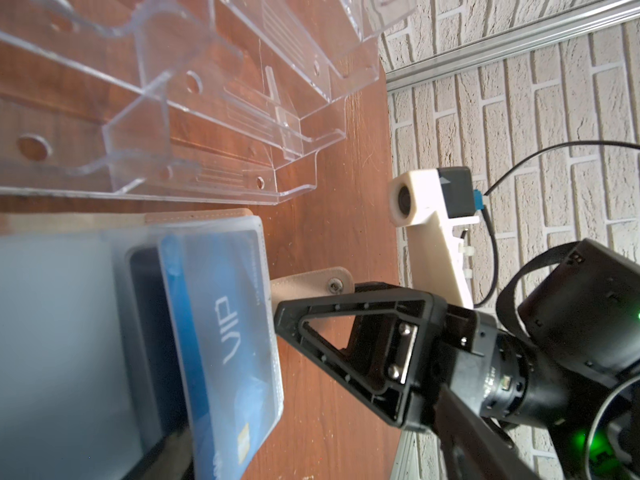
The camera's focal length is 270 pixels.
Input: I need the actual distance from the point at <183, 449> to the point at <638, 140>, not the on-screen one. Measure in millimetres. A rough figure will do.
Output: 752 mm.
Input: What's the depth of the point at <237, 177> in this frame? Measure in millimetres. A rough figure will do.
Output: 151 mm.
Input: Guess how far the point at <183, 449> is from the lens. Measure in millimetres. A rough figure will do.
Output: 70 mm.
